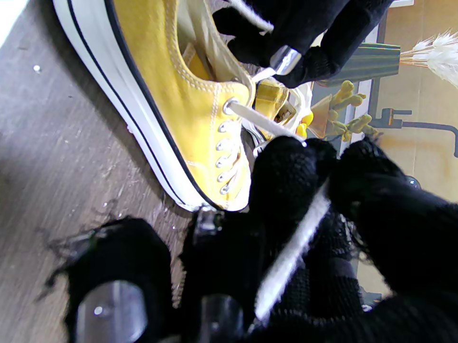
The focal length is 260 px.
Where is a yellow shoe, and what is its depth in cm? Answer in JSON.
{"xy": [131, 36], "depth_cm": 12.8}
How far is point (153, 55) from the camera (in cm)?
13.5
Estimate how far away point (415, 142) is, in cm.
52.6
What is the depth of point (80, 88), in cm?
13.4
